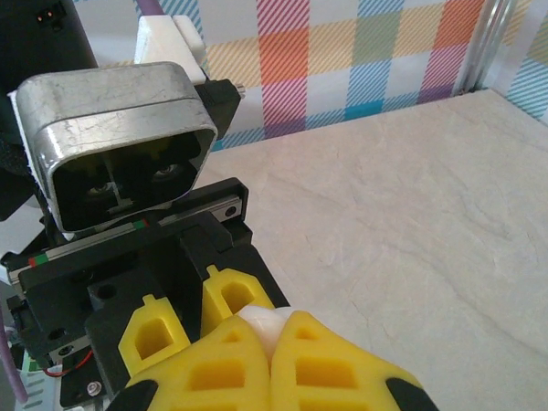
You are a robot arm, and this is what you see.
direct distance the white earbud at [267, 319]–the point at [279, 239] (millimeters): 409
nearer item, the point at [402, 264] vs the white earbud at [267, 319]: white earbud at [267, 319]
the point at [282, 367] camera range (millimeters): 67
